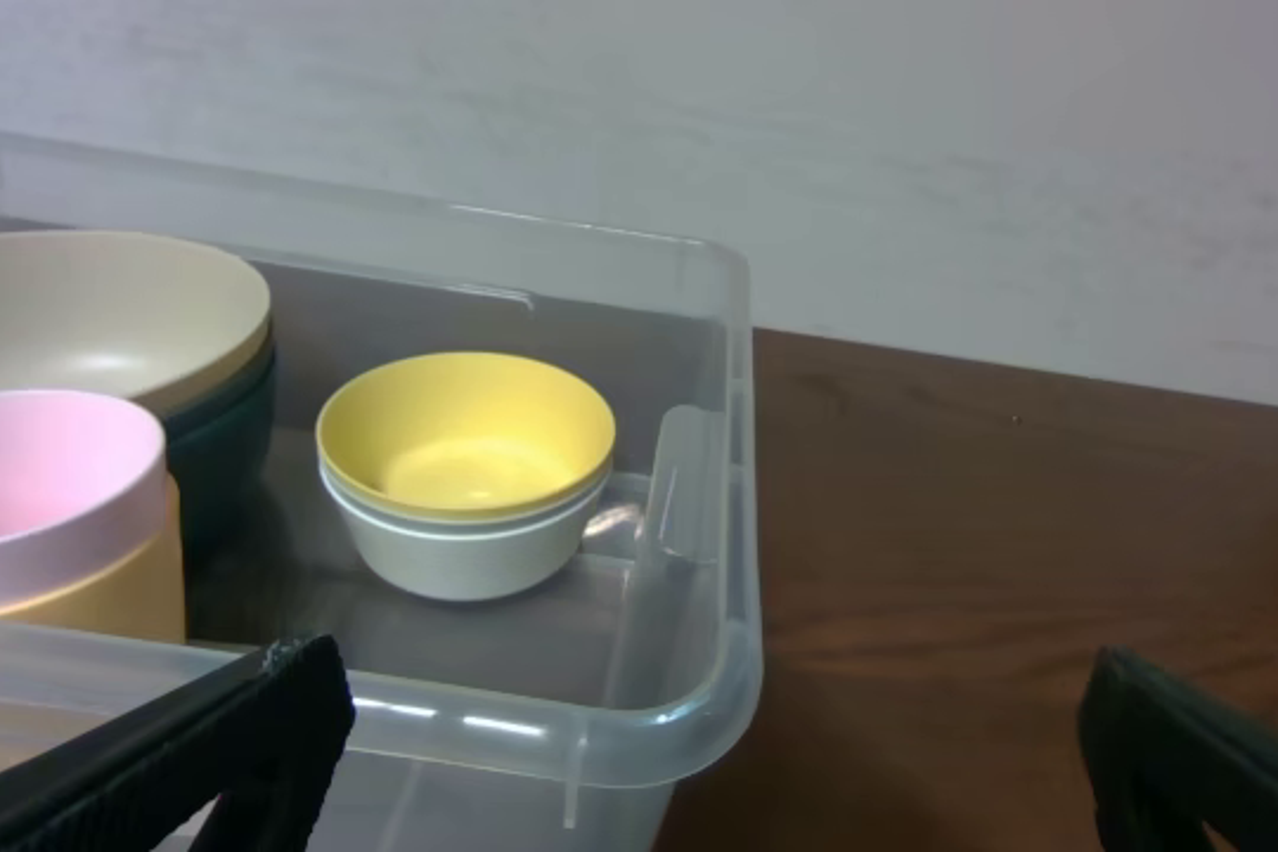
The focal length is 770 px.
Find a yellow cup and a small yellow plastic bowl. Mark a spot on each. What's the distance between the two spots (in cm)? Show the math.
Yellow cup: at (124, 602), depth ≈ 20.1 cm
Small yellow plastic bowl: at (465, 436), depth ≈ 35.4 cm
Difference in the image plane ≈ 5.9 cm
Depth difference = 35.4 - 20.1 = 15.3 cm
Total distance = √(difference in the image plane² + depth difference²) = √(5.9² + 15.3²) = 16.4 cm
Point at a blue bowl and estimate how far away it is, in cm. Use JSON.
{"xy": [218, 453], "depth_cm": 28.5}
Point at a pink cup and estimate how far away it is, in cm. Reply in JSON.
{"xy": [60, 476], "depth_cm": 23.3}
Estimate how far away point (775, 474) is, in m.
0.441
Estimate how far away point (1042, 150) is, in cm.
52.7
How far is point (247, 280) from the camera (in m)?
0.341
